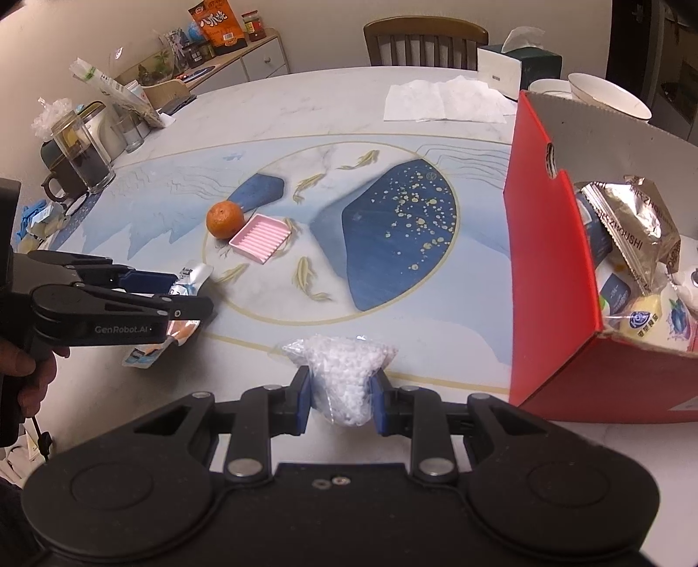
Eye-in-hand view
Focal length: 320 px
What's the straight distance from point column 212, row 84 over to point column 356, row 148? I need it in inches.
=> A string stretched from point column 212, row 84 to point column 356, row 148 would measure 29 in.
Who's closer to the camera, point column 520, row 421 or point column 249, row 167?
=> Depth-wise, of point column 520, row 421 and point column 249, row 167, the nearer is point column 520, row 421.
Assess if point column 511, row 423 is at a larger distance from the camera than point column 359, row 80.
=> No
